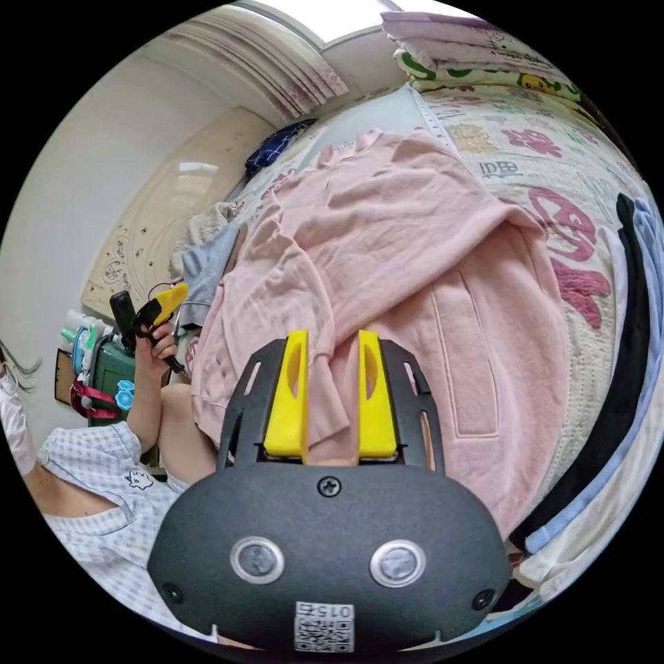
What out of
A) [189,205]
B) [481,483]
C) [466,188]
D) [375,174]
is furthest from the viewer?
[189,205]

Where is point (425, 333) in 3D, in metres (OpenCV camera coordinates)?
(0.126, -0.006, 0.246)

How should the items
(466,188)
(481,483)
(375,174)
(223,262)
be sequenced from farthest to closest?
(223,262)
(375,174)
(466,188)
(481,483)

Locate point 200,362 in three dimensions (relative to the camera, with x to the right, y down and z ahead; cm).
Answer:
(-46.7, 8.5, 60.6)

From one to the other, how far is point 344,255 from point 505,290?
0.970ft

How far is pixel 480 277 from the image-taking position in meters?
0.232

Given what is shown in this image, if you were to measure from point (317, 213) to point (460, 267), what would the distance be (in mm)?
407

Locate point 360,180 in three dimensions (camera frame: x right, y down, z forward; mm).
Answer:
(78, -435, 434)

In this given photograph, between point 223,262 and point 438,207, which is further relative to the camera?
point 223,262

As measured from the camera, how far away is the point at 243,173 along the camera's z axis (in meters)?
1.682

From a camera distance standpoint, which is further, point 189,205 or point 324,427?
point 189,205

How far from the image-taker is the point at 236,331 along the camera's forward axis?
505 millimetres

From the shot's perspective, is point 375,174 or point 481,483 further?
point 375,174

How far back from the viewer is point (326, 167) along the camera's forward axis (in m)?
0.578

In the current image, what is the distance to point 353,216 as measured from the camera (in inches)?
15.64

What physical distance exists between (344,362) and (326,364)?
36mm

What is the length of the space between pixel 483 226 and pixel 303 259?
1.227 feet

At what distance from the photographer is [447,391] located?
0.678 feet

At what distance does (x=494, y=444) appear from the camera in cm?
16.3

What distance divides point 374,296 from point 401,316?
0.186ft

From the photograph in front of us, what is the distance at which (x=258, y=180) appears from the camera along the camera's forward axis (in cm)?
129.3

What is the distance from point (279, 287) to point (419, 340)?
348mm

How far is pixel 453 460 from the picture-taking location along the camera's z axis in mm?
179
